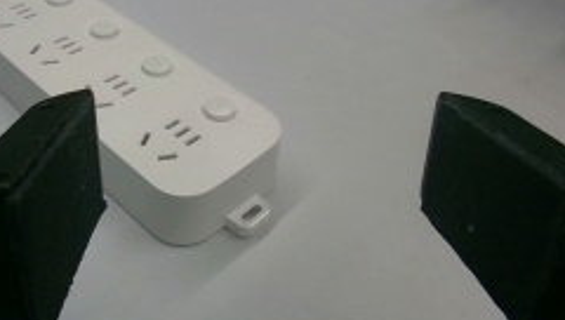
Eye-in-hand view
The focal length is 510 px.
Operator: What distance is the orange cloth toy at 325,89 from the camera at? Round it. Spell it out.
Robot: Can't see any orange cloth toy.
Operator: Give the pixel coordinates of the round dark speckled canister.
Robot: Not in frame.
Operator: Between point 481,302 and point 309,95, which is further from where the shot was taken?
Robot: Point 309,95.
